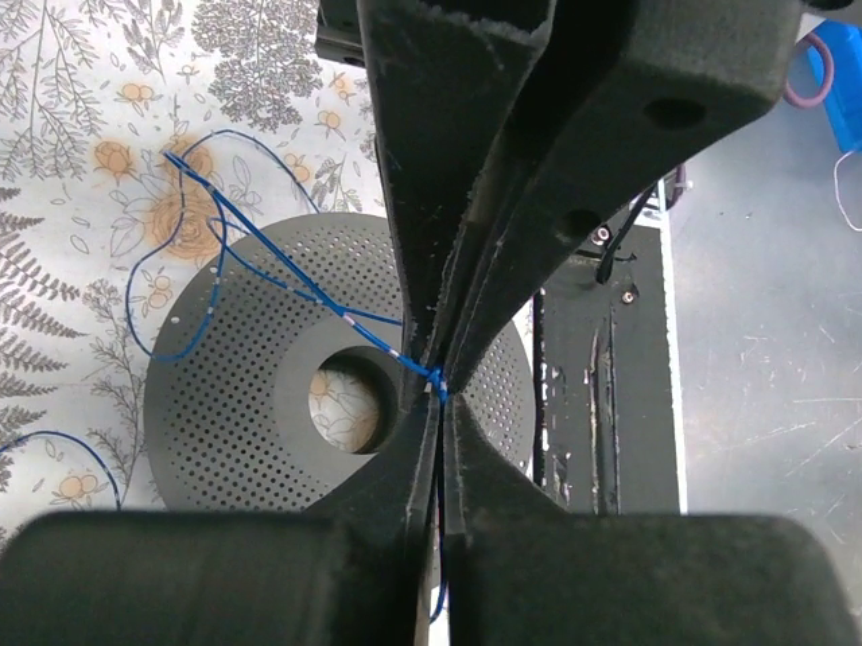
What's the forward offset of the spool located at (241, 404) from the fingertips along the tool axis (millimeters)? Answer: ~64 millimeters
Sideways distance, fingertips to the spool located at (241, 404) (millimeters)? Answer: 95 millimeters left
